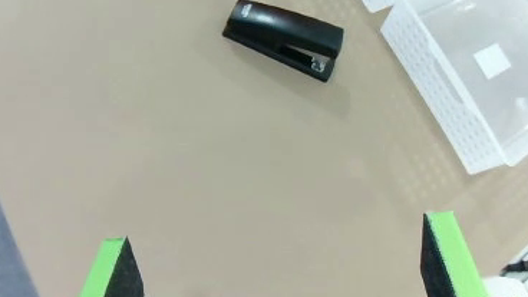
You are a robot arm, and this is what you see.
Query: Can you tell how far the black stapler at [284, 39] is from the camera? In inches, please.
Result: Around 20 in.
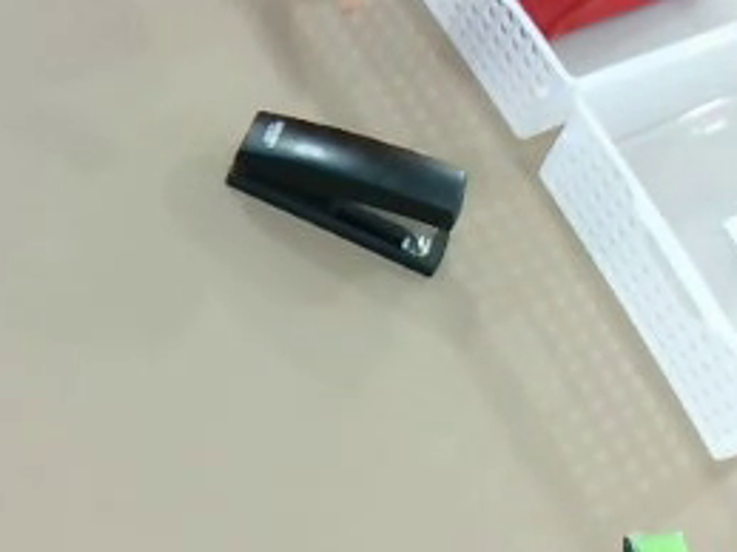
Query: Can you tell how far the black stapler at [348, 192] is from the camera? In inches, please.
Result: Around 20 in.
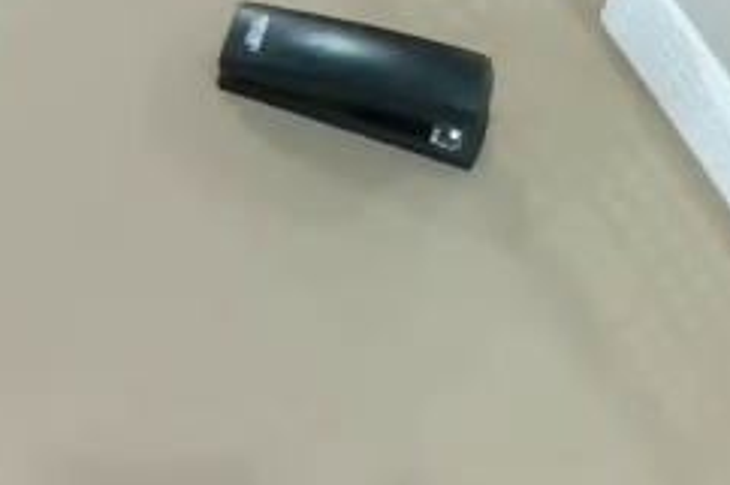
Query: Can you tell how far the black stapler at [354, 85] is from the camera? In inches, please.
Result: Around 17 in.
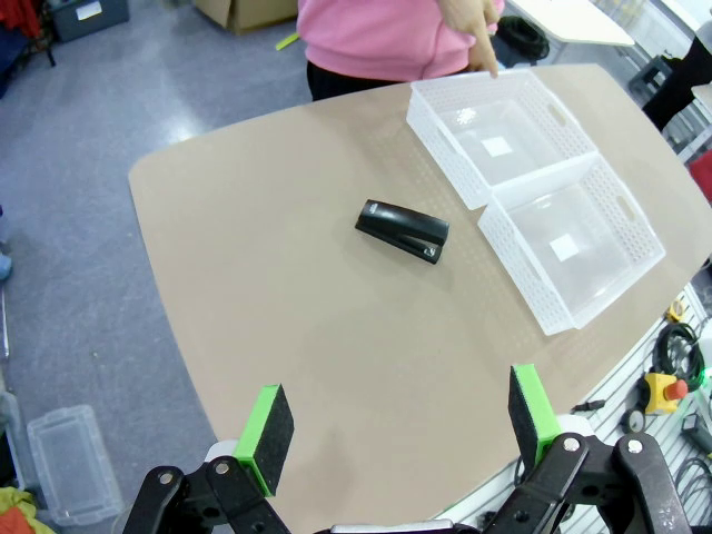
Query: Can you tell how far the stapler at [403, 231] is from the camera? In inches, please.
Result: Around 20 in.
